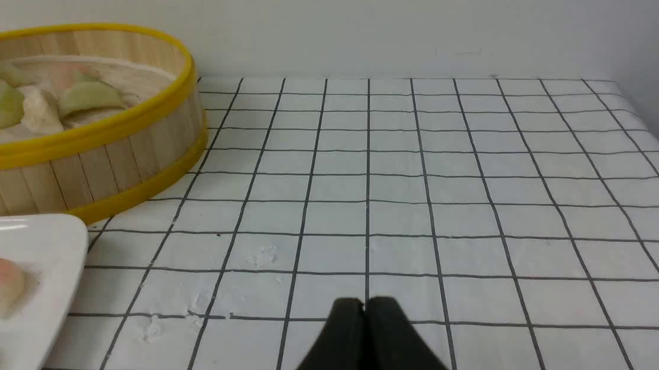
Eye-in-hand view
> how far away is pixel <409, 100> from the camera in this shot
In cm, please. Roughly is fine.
55
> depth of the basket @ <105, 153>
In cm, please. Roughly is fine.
39
